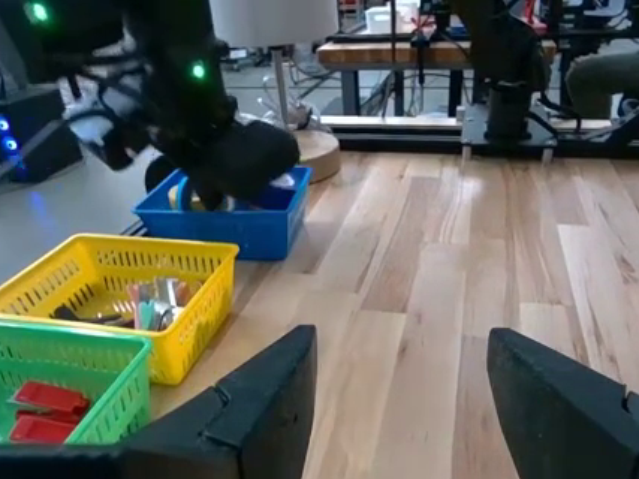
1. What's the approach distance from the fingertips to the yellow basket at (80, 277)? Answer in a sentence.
The forward distance from the fingertips along the tool axis to the yellow basket at (80, 277) is 28.2 centimetres.
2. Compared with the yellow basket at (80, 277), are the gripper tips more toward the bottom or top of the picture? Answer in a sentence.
The gripper tips are nearer the bottom of the picture than the yellow basket at (80, 277).
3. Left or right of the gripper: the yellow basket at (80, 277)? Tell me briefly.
The yellow basket at (80, 277) lies to the gripper's left.
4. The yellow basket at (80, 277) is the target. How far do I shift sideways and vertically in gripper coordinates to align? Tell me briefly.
Move 24.8 centimetres left and 8.6 centimetres down.
